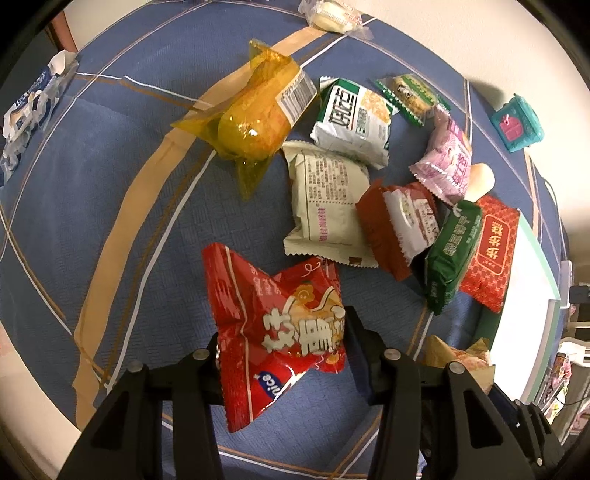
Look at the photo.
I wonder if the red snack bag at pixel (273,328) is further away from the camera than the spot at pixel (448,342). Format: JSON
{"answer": false}
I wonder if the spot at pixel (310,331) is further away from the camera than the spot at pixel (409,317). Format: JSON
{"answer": false}
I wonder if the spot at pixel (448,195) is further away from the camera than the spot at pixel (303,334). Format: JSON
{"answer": true}
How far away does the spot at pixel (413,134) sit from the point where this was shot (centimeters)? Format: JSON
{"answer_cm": 16.9}
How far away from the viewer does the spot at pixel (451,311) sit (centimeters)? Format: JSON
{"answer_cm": 15.4}
